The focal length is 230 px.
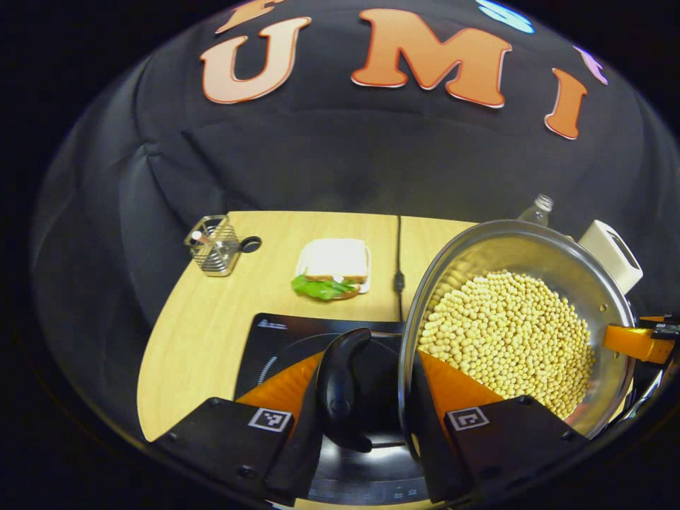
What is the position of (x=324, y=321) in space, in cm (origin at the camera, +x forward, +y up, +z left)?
(34.1, -11.9, 2.7)

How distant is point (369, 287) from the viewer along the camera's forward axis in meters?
0.44

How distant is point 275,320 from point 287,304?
0.07 meters

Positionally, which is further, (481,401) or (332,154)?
(332,154)

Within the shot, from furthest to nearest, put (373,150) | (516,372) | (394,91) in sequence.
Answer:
(373,150)
(394,91)
(516,372)

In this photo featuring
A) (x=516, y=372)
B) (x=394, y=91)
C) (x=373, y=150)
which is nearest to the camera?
(x=516, y=372)

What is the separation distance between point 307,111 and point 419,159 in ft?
1.00

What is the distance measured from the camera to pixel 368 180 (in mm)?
561

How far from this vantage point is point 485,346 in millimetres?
154

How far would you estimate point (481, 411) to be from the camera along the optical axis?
5.2 cm

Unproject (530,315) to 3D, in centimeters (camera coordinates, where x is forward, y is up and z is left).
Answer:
(16.9, -7.6, -20.3)

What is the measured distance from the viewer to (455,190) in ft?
1.77

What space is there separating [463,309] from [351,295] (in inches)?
9.74

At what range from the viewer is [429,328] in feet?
0.55

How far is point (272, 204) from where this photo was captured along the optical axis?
665 mm

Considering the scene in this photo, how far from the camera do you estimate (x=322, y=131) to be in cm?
46.3

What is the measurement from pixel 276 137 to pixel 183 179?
35.1 cm

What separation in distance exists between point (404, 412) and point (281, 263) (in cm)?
44.3

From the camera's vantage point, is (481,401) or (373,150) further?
(373,150)

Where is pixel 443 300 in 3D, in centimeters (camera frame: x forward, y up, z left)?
(18.4, -4.8, -9.3)

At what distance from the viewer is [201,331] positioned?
1.144 ft

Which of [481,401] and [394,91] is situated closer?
[481,401]

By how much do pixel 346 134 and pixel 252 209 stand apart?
0.41 meters
